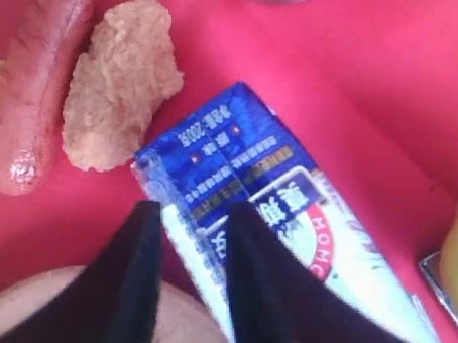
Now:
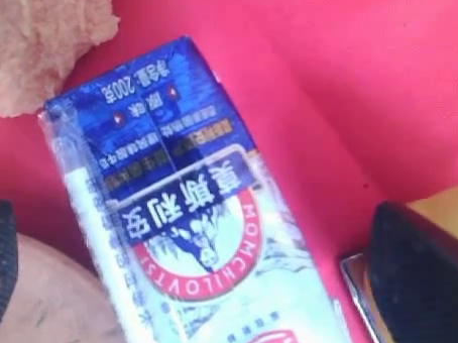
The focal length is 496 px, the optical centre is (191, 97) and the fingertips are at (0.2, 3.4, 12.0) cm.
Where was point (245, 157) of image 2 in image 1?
[308, 176]
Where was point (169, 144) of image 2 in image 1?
[241, 174]
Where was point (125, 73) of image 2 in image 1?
[195, 119]
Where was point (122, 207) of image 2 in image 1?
[209, 233]
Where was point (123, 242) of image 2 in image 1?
[215, 263]
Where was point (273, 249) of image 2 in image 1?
[346, 254]
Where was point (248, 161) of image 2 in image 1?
[312, 180]
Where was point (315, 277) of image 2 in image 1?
[388, 275]
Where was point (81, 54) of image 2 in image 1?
[156, 109]
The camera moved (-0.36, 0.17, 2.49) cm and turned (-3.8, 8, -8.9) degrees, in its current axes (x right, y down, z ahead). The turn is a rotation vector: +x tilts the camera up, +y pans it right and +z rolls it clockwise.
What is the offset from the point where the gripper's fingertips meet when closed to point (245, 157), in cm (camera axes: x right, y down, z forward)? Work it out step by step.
Same point in image 1: (308, 176)
Lens distortion: small
With the camera's turn undone = (308, 176) rotated by (3.8, -8, 8.9) degrees = (226, 153)
Parallax in x = 226 − 245 = -19 px
Pixels from centre = 226 − 191 = 35 px
Depth = (focal length × move right − pixels from centre × move ahead) ÷ parallax = (496 × (-0.36) − 35 × 2.49) ÷ (-19) = (-178.56 − 87.15) ÷ (-19) = -265.71 ÷ (-19) = 14.0 cm
Right of the camera = (x − centre x) × depth ÷ focal length = (245 − 191) × 14.0 ÷ 496 = 1.5 cm
Down from the camera = (y − centre y) × depth ÷ focal length = (157 − 97) × 14.0 ÷ 496 = 1.7 cm
Offset = (right, down, depth) − fingertips = (1.5, 1.7, 14.0) − (0.2, 3.4, 12.0) = (1.3, -1.7, 2.0) cm
Would the fingertips close on that exact spot? no
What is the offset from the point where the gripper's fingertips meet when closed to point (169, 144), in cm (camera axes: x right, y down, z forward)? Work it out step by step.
Same point in image 1: (241, 174)
Lens distortion: small
With the camera's turn undone = (241, 174) rotated by (3.8, -8, 8.9) degrees = (162, 142)
Parallax in x = 162 − 169 = -7 px, too small to triangulate
Depth ≈ 12.6 cm
Right of the camera = (x − centre x) × depth ÷ focal length = (169 − 191) × 12.6 ÷ 496 = -0.6 cm
Down from the camera = (y − centre y) × depth ÷ focal length = (144 − 97) × 12.6 ÷ 496 = 1.2 cm
Offset = (right, down, depth) − fingertips = (-0.6, 1.2, 12.6) − (0.2, 3.4, 12.0) = (-0.8, -2.2, 0.6) cm
Would the fingertips close on that exact spot? no
